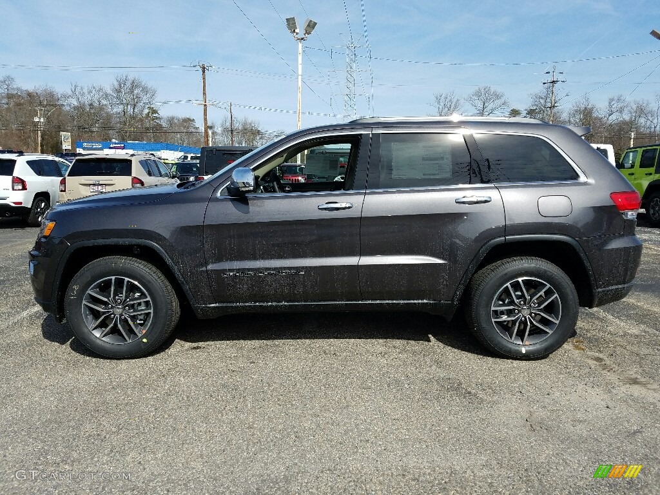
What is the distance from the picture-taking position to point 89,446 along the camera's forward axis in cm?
259

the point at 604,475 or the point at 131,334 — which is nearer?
the point at 604,475

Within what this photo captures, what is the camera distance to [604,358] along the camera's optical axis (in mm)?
3791

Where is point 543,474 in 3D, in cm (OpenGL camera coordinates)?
(106, -112, -238)

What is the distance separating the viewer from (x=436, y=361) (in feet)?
12.1

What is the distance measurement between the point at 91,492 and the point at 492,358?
2859 millimetres

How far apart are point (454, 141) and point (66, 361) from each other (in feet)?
11.4

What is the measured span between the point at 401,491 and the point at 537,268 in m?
2.10

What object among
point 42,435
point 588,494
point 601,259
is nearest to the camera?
point 588,494

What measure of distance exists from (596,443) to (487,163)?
2.05m

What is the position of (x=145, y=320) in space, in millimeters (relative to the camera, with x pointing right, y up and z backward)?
(-1437, -569, -3742)

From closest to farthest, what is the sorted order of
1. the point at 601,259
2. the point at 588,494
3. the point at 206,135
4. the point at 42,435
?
1. the point at 588,494
2. the point at 42,435
3. the point at 601,259
4. the point at 206,135

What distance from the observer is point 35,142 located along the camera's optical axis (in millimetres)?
74000

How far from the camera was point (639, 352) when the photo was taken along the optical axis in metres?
3.88

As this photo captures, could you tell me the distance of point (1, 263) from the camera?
24.0 ft

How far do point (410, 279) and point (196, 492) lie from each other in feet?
6.81

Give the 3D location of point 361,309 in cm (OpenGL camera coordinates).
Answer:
(25, -49, -378)

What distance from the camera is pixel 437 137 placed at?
376 centimetres

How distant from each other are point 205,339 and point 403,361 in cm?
173

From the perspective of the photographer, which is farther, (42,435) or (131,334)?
(131,334)

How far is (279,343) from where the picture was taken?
407 cm

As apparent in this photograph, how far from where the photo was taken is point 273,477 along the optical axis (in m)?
2.35

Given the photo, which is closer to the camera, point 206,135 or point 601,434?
point 601,434
